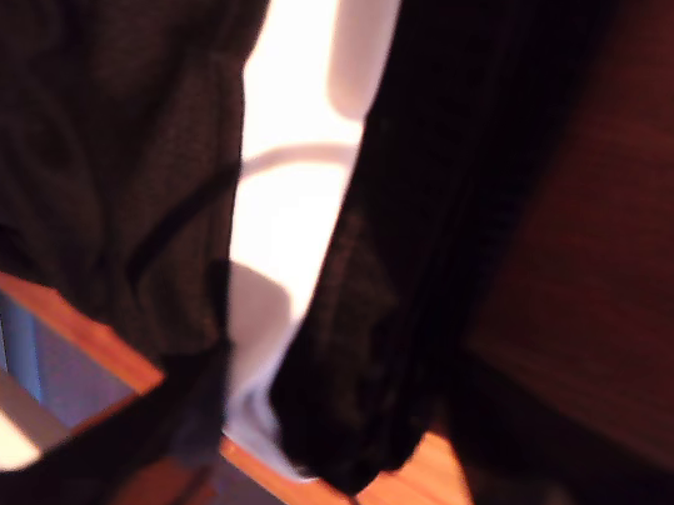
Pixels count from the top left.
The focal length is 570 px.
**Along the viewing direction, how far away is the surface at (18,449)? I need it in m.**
0.320 meters.

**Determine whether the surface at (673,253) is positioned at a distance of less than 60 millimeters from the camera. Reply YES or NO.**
NO.

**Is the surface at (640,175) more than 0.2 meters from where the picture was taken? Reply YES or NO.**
NO.

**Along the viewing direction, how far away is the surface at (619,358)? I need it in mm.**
115 millimeters.

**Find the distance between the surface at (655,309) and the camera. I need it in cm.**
10.9 centimeters.

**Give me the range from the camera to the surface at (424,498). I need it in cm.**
15.7 centimeters.

